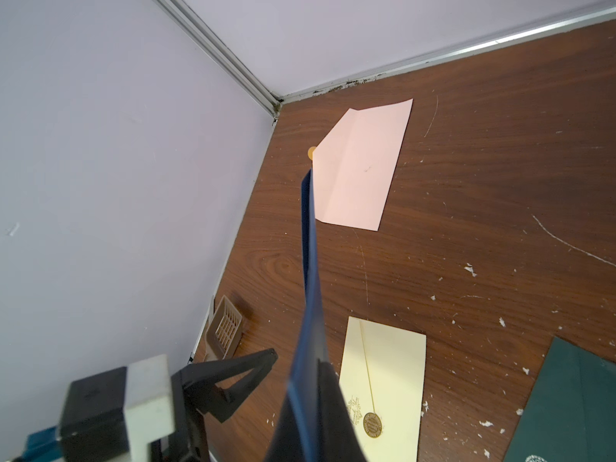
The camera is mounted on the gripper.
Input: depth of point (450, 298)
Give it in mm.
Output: Around 338mm.
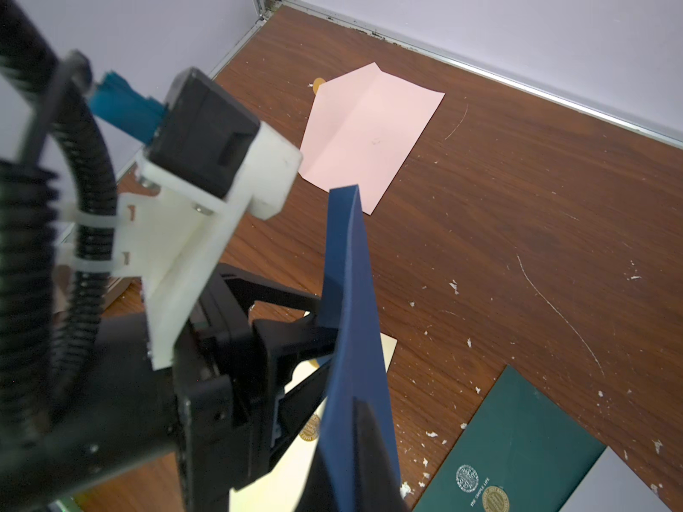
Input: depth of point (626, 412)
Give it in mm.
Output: Around 309mm.
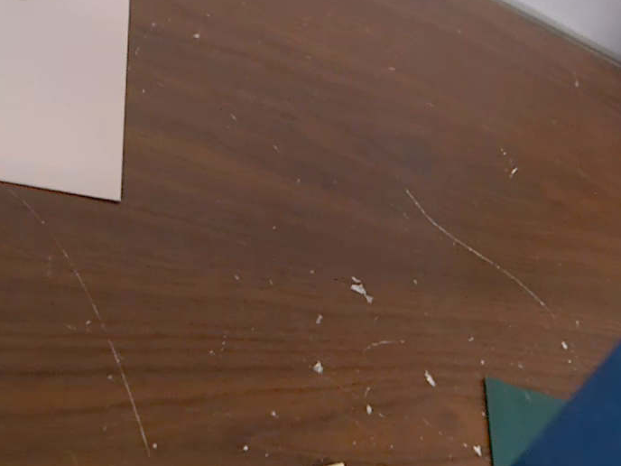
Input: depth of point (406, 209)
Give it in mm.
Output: Around 378mm.
